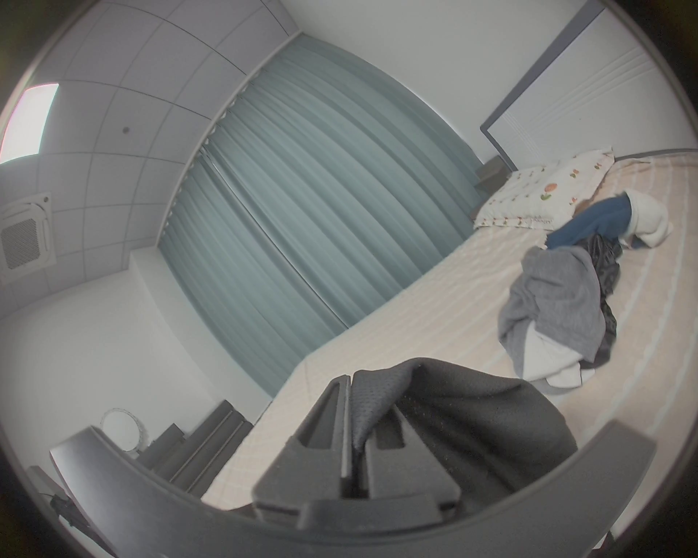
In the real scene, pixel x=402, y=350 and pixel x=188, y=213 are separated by 263 centimeters, point to point.
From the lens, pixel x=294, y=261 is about 160 centimeters away.
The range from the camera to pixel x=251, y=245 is 166 centimeters.
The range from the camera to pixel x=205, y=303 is 203 centimeters.
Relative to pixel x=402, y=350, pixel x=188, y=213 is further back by 118 centimeters.
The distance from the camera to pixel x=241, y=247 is 169 centimeters.
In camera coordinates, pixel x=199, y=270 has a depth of 192 centimeters.
